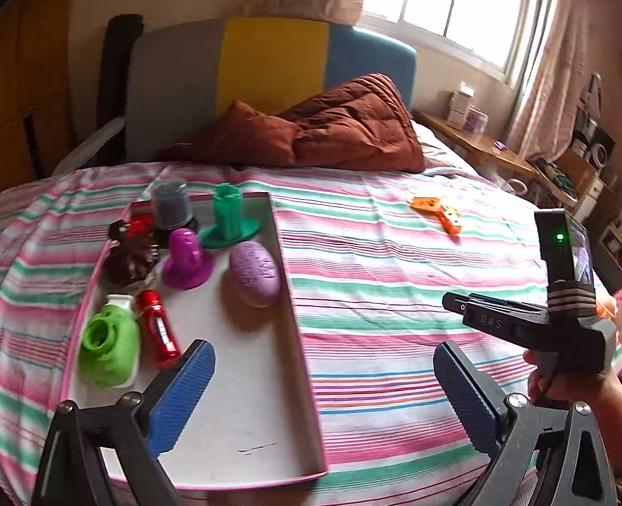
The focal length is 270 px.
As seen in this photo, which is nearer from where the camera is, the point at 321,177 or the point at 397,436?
the point at 397,436

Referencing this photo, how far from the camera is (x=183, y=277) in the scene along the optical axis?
24.4 cm

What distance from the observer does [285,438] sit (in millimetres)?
154

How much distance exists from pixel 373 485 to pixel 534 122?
1.895 metres

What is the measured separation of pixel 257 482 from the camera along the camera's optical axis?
0.125 m

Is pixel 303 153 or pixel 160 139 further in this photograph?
pixel 160 139

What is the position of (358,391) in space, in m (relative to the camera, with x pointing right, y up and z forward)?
(0.037, -0.109, 0.189)

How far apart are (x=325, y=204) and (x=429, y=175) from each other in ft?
1.170

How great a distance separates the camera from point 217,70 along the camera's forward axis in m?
0.753

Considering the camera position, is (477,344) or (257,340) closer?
(257,340)

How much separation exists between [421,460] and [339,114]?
0.618m

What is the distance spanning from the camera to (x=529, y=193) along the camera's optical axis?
4.527 ft

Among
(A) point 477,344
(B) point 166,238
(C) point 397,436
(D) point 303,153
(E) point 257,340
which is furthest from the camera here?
(D) point 303,153

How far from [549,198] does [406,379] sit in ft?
7.102

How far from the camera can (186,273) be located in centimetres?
24.2

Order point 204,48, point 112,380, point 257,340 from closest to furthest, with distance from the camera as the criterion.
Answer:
point 112,380, point 257,340, point 204,48

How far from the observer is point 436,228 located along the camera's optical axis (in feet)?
1.316

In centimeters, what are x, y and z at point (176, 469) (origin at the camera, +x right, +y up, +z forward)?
(-9.4, -14.5, 12.2)

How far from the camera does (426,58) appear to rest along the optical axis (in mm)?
1053

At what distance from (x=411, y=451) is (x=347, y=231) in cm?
26.9

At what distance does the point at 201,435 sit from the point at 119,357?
0.262ft

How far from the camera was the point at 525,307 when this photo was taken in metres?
0.192

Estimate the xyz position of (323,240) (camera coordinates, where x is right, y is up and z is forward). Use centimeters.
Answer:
(1.5, 1.5, 32.6)
